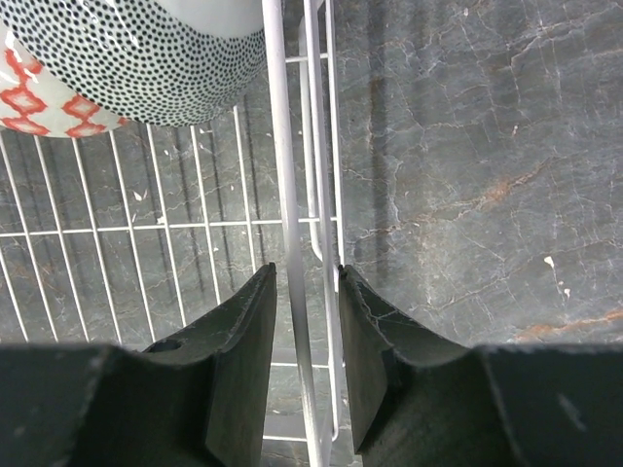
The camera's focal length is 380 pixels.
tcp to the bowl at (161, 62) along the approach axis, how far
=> 4.6 centimeters
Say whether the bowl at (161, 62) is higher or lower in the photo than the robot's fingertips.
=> higher
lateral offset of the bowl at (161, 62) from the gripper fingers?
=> 4.9 centimeters to the left
